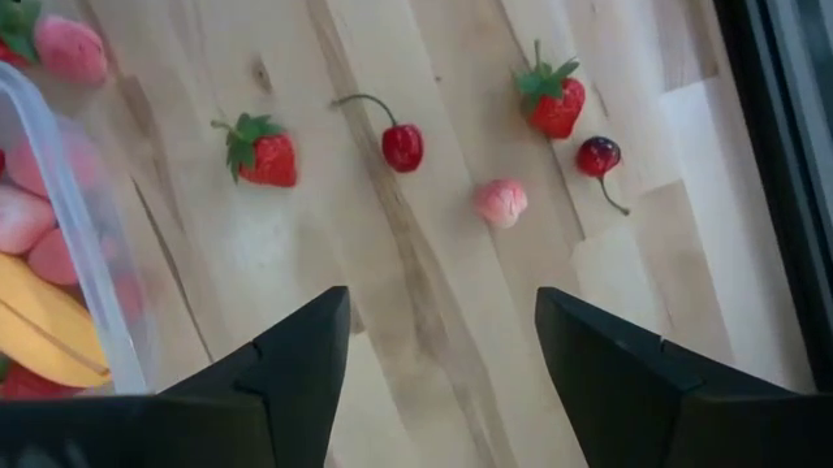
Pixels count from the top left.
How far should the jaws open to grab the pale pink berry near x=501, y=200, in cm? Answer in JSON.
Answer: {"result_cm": 3.1}
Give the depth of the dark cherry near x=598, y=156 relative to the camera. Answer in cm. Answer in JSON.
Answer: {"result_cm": 24.2}
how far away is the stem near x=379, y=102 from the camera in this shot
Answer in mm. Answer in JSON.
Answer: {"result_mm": 236}
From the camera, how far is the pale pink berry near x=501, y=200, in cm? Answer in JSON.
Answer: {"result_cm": 23.0}
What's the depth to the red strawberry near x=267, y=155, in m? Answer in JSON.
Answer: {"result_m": 0.207}
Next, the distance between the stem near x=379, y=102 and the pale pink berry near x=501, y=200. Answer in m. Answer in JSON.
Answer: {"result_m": 0.087}
